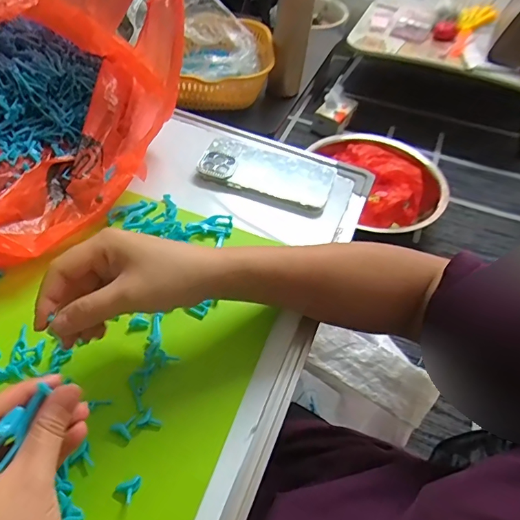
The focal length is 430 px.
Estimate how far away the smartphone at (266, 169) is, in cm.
54.5
